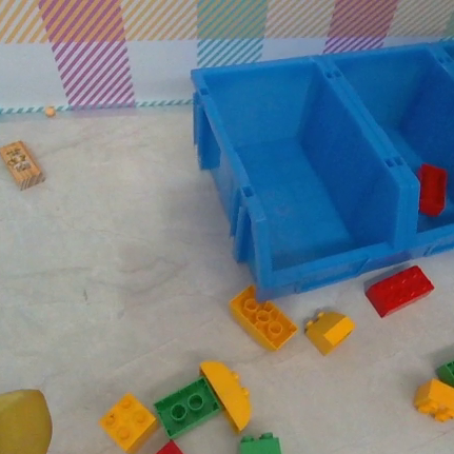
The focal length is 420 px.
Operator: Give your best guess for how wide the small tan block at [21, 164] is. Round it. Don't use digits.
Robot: One inch
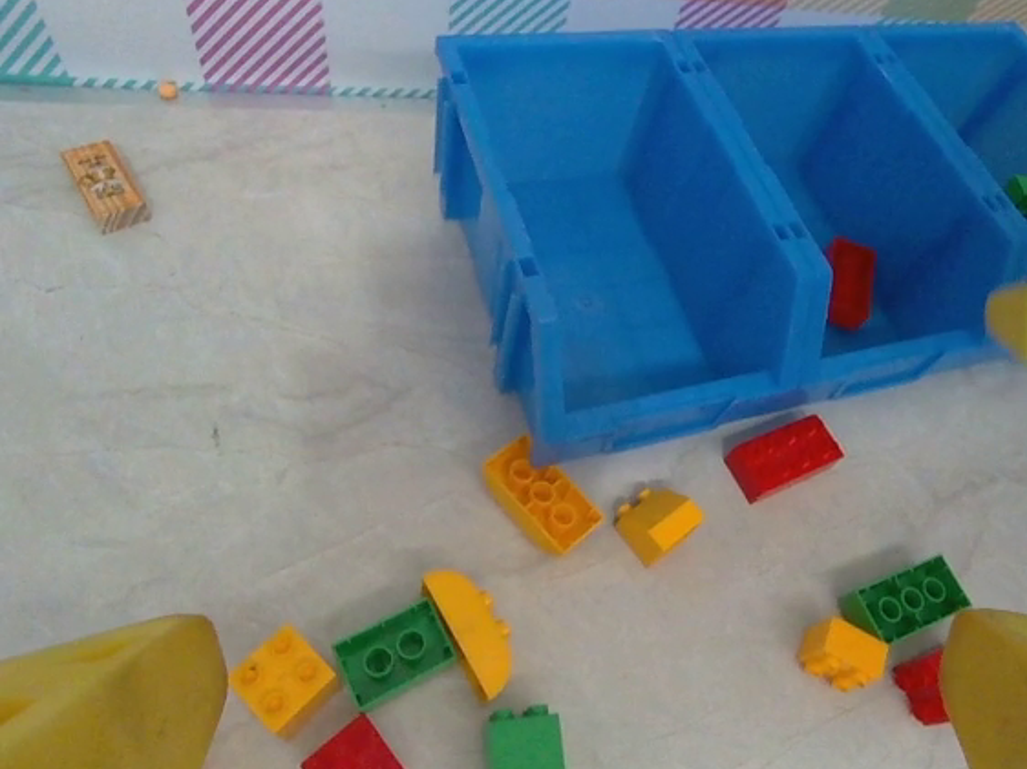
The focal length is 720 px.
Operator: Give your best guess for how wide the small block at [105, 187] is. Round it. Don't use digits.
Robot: One inch
